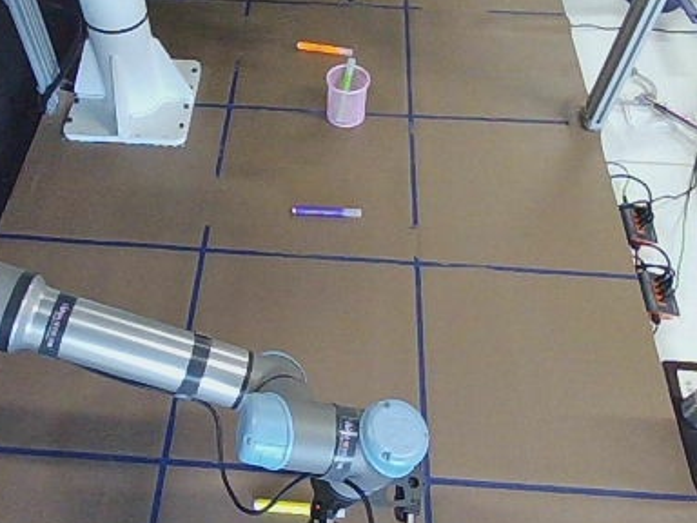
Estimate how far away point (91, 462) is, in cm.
102.3
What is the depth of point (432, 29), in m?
1.641
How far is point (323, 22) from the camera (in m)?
1.653
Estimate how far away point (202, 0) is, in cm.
170.6
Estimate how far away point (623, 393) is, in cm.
108.6
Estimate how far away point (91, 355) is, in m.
0.764
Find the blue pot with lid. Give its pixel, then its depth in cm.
(679, 0), 176.1 cm
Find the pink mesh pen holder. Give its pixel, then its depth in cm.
(345, 97), 141.1 cm
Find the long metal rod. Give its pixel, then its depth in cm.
(672, 115), 159.0 cm
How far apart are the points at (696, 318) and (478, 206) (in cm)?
46.9
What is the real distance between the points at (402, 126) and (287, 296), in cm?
50.5
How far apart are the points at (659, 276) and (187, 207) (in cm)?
92.5
